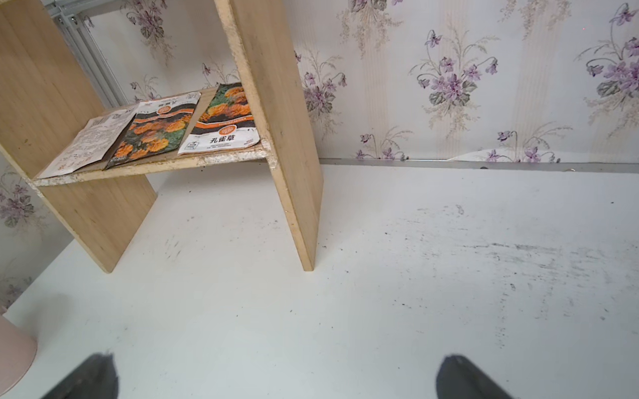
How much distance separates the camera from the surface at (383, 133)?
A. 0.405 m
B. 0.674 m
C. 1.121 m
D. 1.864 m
B. 0.674 m
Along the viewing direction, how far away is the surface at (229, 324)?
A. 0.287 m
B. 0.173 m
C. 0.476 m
C. 0.476 m
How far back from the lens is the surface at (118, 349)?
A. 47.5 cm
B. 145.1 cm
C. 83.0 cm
A. 47.5 cm
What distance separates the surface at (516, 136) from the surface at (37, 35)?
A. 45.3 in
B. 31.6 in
B. 31.6 in
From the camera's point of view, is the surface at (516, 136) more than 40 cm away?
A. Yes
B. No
A. Yes
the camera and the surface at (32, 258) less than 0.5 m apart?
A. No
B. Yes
A. No
